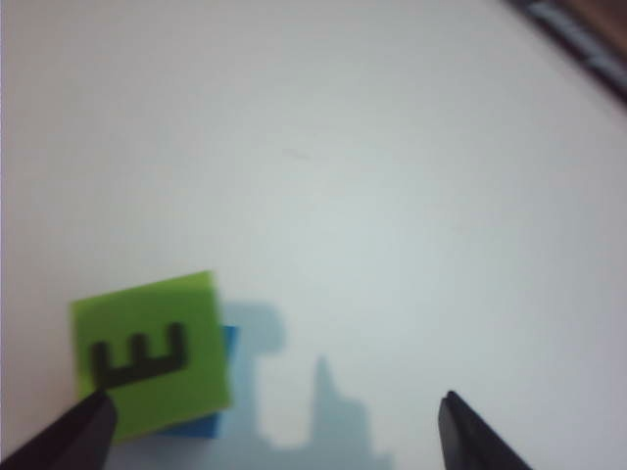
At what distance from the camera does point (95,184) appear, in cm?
27.7 cm.

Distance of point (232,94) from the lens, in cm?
31.9 cm.

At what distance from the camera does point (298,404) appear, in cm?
25.2 cm.

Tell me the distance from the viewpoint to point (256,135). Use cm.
31.0 cm.

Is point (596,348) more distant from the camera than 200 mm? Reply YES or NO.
YES.

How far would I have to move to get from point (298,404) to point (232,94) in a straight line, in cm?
21.3 cm.

